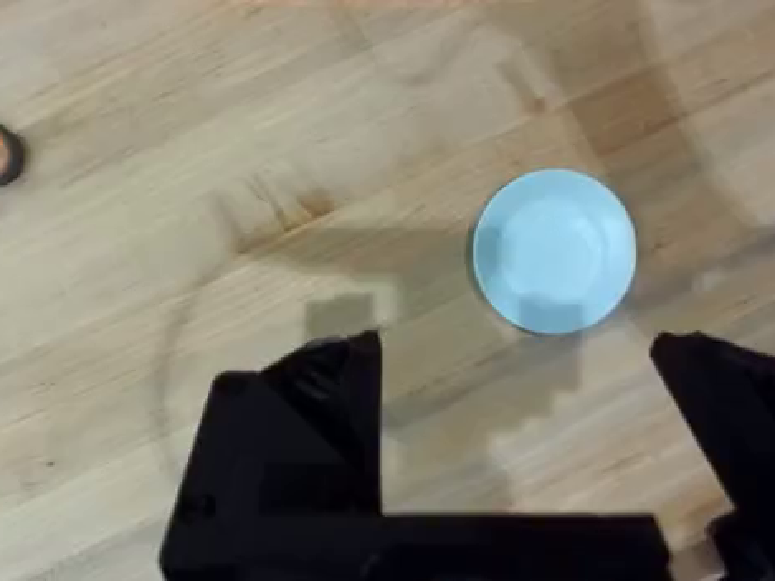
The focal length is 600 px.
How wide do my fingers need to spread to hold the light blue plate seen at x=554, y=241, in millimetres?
about 114 mm
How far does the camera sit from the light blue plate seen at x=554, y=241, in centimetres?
about 42.1 cm
